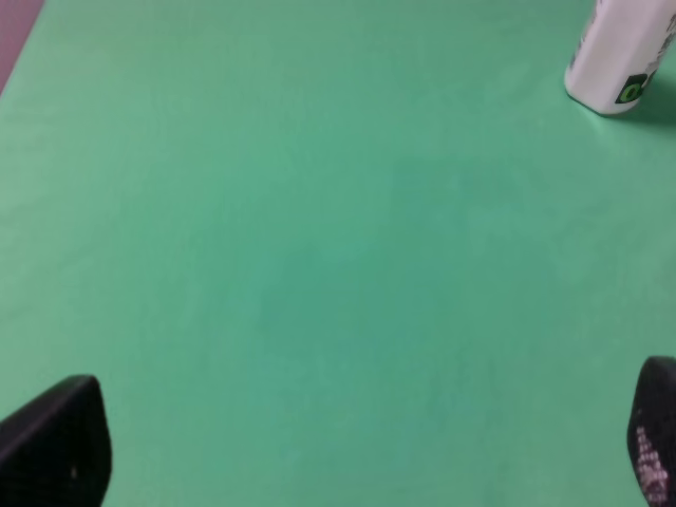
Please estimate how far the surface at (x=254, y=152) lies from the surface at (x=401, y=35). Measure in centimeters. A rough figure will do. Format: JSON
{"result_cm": 17}
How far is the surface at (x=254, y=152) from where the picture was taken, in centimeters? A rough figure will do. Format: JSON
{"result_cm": 47}
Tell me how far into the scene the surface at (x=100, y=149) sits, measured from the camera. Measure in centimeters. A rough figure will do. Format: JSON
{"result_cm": 47}
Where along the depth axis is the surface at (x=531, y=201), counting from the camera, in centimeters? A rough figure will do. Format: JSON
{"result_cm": 45}
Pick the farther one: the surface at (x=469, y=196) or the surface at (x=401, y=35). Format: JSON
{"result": "surface at (x=401, y=35)"}
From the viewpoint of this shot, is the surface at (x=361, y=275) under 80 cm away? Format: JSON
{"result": true}
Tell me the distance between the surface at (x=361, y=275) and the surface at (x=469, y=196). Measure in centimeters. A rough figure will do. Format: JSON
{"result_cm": 10}
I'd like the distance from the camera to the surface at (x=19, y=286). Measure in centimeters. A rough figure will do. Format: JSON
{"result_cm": 41}
